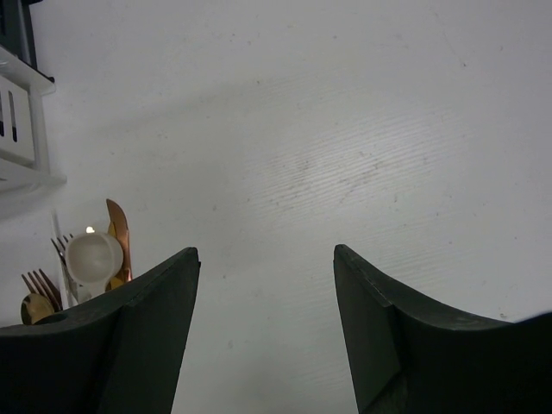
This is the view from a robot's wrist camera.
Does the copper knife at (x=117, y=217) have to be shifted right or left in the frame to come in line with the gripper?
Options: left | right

right

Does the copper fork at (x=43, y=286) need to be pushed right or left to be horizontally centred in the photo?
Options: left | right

right

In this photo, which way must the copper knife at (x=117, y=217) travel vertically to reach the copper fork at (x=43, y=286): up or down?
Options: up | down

down

